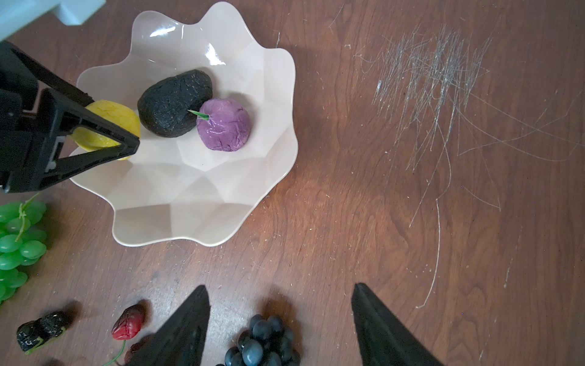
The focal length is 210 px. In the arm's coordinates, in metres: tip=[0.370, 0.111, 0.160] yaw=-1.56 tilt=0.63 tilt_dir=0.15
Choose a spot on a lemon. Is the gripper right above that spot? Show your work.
Lemon: at (114, 112)
Where the gripper would land: (292, 244)
Error right in the picture ≈ -0.171 m
Error up in the picture ≈ 0.128 m
Picture right, in the arm's axes = (cos(yaw), sin(yaw)) = (cos(-1.56), sin(-1.56)) = (0.011, -1.000)
Picture up, in the arm's axes = (-sin(yaw), cos(yaw)) = (1.000, 0.011)
Move = error right × picture right + error up × picture up = -0.171 × (0.011, -1.000) + 0.128 × (1.000, 0.011) = (0.126, 0.172) m
New position = tip + move = (0.370, 0.111) + (0.126, 0.172) = (0.496, 0.283) m
Length of the move = √(0.126² + 0.172²) = 0.213 m
Lined up (within 0.02 m)? 0.213 ≥ 0.02, so no
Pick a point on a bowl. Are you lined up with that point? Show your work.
Bowl: at (183, 191)
Where the gripper would land: (292, 244)
Error right in the picture ≈ -0.131 m
Error up in the picture ≈ 0.059 m
Picture right, in the arm's axes = (cos(yaw), sin(yaw)) = (cos(-1.56), sin(-1.56)) = (0.011, -1.000)
Picture up, in the arm's axes = (-sin(yaw), cos(yaw)) = (1.000, 0.011)
Move = error right × picture right + error up × picture up = -0.131 × (0.011, -1.000) + 0.059 × (1.000, 0.011) = (0.058, 0.132) m
New position = tip + move = (0.370, 0.111) + (0.058, 0.132) = (0.428, 0.243) m
Length of the move = √(0.058² + 0.132²) = 0.144 m
Lined up (within 0.02 m)? 0.144 ≥ 0.02, so no
